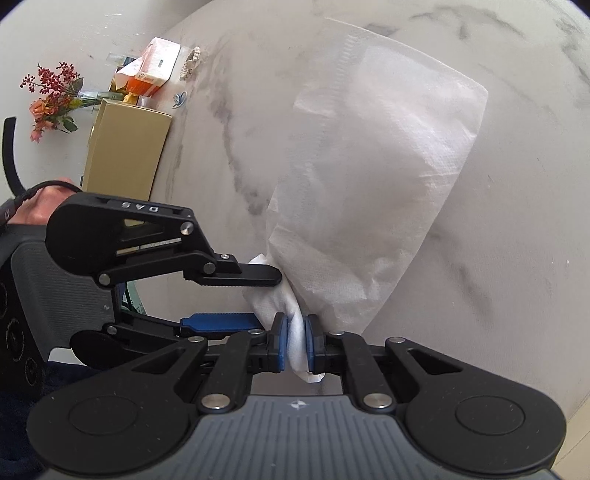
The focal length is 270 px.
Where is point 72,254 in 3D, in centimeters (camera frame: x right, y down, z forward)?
(-12.3, -0.1, 11.4)

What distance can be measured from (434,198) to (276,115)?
0.153 meters

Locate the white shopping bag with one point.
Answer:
(387, 177)

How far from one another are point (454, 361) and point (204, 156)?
0.992 feet

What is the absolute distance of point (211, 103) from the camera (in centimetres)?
28.6

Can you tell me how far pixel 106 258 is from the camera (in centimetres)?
12.5

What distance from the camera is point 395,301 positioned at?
0.131 m

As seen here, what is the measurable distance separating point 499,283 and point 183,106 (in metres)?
0.438

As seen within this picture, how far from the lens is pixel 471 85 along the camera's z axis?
97 mm

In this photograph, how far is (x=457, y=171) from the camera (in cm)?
10.2

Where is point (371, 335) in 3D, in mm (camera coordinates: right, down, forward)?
(39, 42, 137)

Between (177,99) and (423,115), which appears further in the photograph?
(177,99)

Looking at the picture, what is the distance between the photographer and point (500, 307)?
0.100m

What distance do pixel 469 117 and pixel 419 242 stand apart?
0.065 meters

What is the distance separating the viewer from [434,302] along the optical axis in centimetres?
12.3

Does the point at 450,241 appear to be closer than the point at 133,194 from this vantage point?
Yes

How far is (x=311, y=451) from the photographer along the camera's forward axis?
41 millimetres

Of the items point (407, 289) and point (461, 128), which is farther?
point (407, 289)
